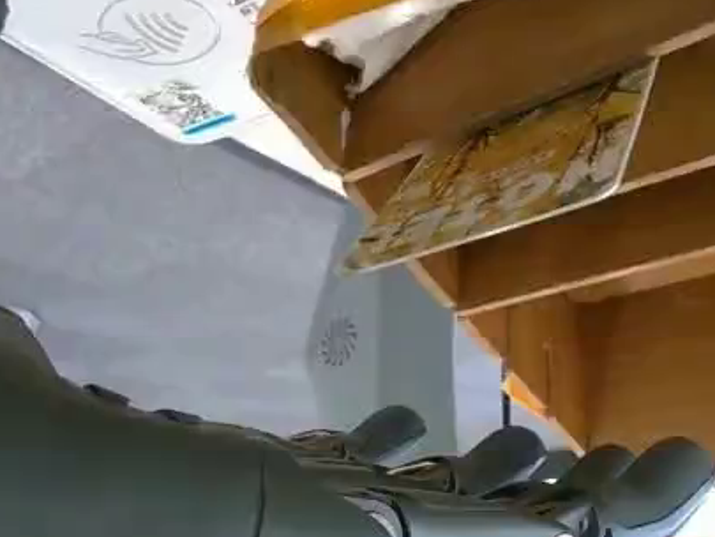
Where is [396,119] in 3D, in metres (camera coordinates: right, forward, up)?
(0.009, 0.175, 0.034)

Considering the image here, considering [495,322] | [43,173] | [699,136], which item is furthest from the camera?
[43,173]

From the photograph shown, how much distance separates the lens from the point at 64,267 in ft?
8.221

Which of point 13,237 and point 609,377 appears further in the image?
point 13,237

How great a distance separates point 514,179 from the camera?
0.128 m

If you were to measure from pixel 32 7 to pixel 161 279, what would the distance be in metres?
2.413

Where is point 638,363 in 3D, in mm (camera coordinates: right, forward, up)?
(93, 242, -31)

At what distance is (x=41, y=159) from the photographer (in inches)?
74.40

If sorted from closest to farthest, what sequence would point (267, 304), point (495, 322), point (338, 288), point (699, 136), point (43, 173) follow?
point (699, 136), point (495, 322), point (338, 288), point (43, 173), point (267, 304)

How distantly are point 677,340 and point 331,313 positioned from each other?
47.77 inches

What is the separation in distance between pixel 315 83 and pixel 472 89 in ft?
0.131

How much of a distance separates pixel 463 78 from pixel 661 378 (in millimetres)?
129

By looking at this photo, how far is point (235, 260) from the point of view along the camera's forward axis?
94.61 inches

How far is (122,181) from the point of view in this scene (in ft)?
6.464

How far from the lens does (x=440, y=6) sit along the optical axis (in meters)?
0.157

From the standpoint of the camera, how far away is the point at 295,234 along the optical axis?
220.9 cm

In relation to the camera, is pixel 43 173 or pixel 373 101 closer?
pixel 373 101

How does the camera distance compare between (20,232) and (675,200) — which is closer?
(675,200)

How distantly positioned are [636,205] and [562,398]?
0.269 ft

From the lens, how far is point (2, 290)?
270.0 cm

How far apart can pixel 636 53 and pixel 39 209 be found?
216.9cm

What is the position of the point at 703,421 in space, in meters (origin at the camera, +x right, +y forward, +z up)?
(0.107, 0.221, -0.047)

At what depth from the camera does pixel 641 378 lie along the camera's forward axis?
0.785 feet
